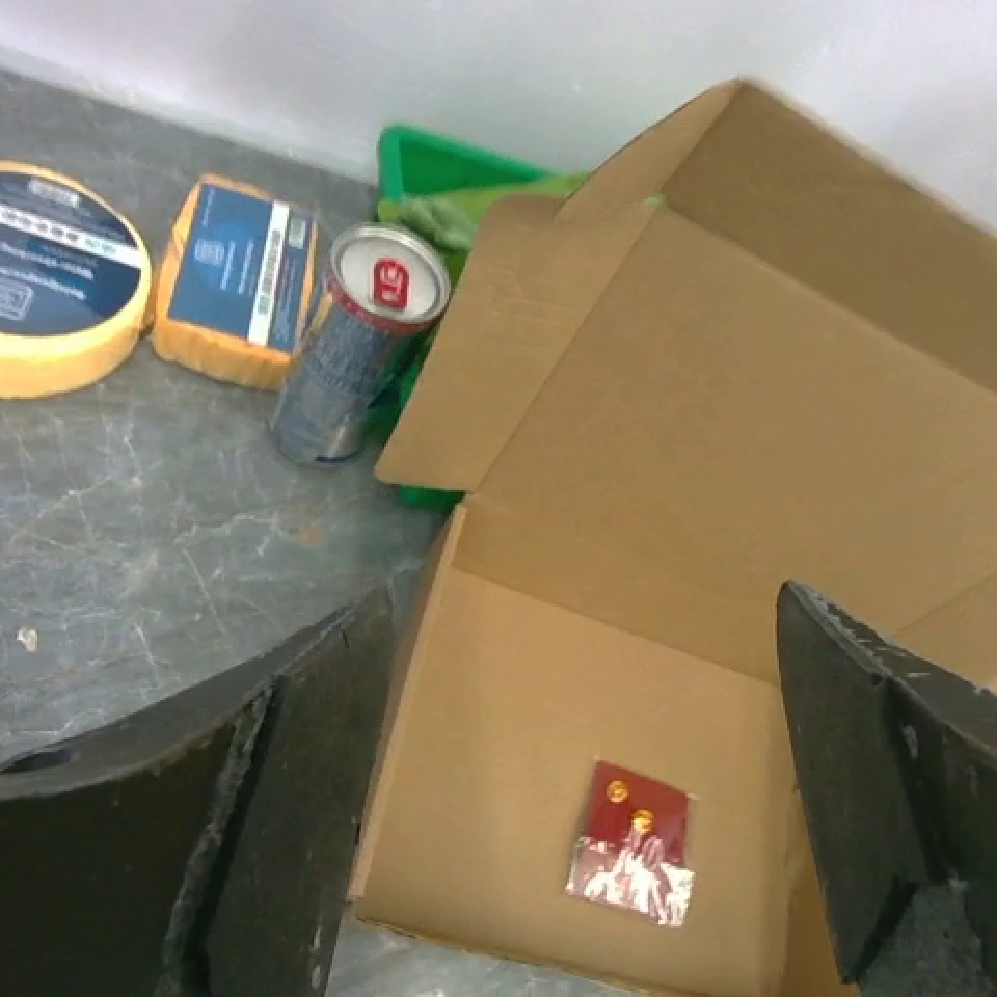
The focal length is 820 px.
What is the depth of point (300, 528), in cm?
41.9
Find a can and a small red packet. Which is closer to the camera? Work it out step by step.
Can: pixel (385, 289), depth: about 34.4 cm
Small red packet: pixel (630, 852), depth: about 43.0 cm
Compare the depths: 34.4 < 43.0
Closer to the camera: can
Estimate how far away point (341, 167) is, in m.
0.544
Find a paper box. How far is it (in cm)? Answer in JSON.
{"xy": [736, 383], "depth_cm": 33.8}
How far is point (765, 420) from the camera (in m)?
0.352
